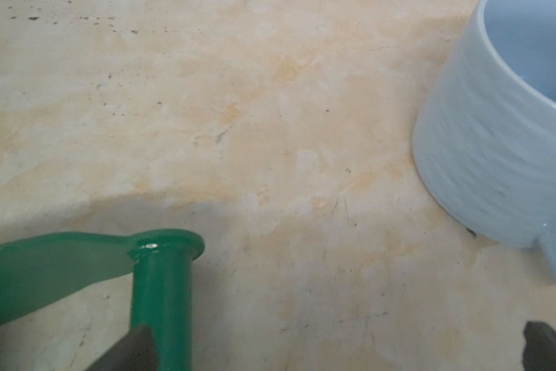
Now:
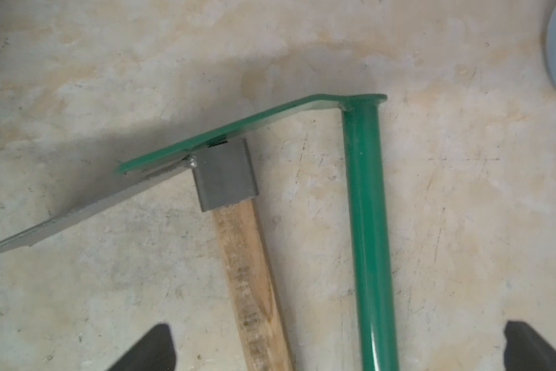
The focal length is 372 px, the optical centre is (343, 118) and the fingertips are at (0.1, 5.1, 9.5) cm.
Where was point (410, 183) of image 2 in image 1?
out of view
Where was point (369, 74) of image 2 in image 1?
[197, 223]
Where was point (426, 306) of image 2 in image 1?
out of view
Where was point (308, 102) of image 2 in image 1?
[80, 260]
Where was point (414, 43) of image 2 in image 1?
[258, 180]
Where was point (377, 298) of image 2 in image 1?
out of view
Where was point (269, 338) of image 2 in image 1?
out of view
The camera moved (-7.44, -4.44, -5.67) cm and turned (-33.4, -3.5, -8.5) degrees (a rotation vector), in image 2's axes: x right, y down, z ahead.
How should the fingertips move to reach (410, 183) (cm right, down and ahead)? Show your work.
Same point in image 1: out of view, so can't triangulate
Estimated depth ≈ 23.2 cm
Right of the camera ≈ 4.2 cm
Down from the camera ≈ 3.8 cm
From the fingertips = (right, down, depth) − fingertips = (4.2, 3.8, 23.2) − (0.1, 5.1, 9.5) = (4.1, -1.3, 13.7) cm
Between the fingers? no
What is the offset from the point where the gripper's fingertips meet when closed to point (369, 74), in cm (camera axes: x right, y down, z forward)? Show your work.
Same point in image 1: (197, 223)
Lens distortion: small
With the camera's turn undone = (197, 223) rotated by (33.4, 3.5, 8.5) degrees = (222, -21)
Disparity in x = 222 − 369 = -147 px
Pixels from centre = 222 − 343 = -121 px
Depth = (focal length × move right − pixels from centre × move ahead) ÷ disparity = (372 × (-7.44) − (-121) × (-5.67)) ÷ (-147) = (-2767.68 − 686.07) ÷ (-147) = -3453.75 ÷ (-147) = 23.5 cm
Right of the camera ≈ 1.7 cm
Down from the camera ≈ -2.5 cm
From the fingertips = (right, down, depth) − fingertips = (1.7, -2.5, 23.5) − (0.1, 5.1, 9.5) = (1.6, -7.6, 14.0) cm
Between the fingers? no
